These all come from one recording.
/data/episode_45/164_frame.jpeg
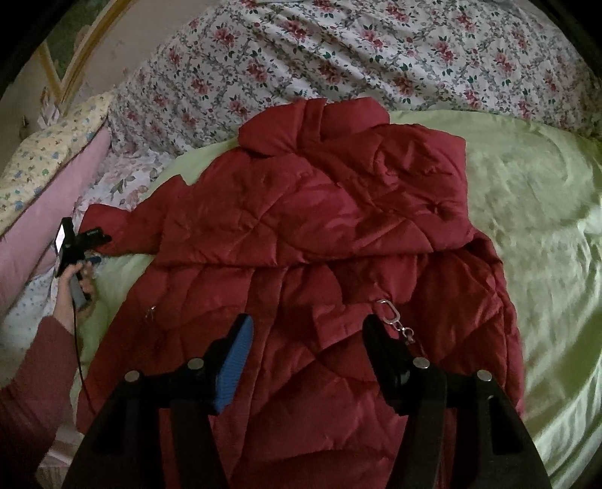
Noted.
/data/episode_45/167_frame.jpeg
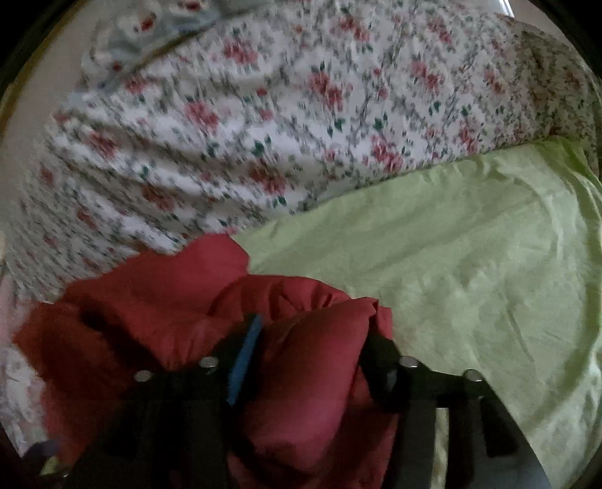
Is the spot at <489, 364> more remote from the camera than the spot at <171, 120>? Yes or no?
no
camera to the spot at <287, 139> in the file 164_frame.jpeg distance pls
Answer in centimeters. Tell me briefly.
Depth: 34.7 cm.
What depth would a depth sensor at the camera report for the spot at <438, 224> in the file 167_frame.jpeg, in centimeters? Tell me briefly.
Approximately 20.9 cm.
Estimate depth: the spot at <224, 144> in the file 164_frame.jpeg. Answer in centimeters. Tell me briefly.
Around 47.4 cm.
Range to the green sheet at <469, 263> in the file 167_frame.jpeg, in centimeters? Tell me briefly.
Close to 17.2 cm.
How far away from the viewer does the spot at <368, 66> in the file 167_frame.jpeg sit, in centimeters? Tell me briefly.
Around 20.4 cm.
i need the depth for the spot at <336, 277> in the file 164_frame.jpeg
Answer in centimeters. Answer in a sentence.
The depth is 21.2 cm.
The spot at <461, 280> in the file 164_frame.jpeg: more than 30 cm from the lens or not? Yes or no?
no
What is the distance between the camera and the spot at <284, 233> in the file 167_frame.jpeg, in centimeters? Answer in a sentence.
It's about 27.4 cm away.
